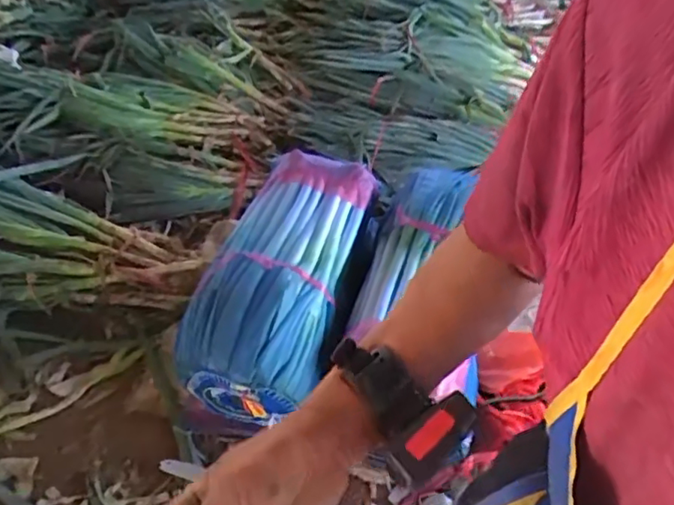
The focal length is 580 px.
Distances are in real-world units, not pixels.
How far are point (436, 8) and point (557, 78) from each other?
2267 millimetres

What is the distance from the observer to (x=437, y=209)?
4.243 feet

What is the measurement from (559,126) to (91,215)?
1.59m

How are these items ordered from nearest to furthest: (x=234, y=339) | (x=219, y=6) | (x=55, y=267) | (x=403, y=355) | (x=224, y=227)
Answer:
(x=403, y=355) < (x=234, y=339) < (x=55, y=267) < (x=224, y=227) < (x=219, y=6)

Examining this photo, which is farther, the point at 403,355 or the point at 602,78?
the point at 403,355

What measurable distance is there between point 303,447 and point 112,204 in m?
1.60

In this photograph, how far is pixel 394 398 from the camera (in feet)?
1.29

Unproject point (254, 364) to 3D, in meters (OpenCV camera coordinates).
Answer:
(-0.145, 0.198, 1.028)

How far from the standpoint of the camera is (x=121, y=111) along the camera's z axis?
1.93 meters

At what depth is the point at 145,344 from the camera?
1.50 meters

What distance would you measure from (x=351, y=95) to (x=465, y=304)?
67.17 inches

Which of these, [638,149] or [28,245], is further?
[28,245]

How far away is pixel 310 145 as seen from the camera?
1.91m

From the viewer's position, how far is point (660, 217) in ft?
0.73

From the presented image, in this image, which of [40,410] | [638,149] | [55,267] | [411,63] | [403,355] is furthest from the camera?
[411,63]

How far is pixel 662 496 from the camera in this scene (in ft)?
0.74

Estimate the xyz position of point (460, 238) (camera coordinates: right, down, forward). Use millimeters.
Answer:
(89, -10, 411)

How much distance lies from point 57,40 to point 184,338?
2000mm

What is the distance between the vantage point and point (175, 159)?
73.14 inches

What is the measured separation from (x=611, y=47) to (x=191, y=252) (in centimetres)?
150.7

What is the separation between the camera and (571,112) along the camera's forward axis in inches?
9.47

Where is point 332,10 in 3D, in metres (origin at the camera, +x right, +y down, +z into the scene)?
(-0.017, -1.020, 2.438)
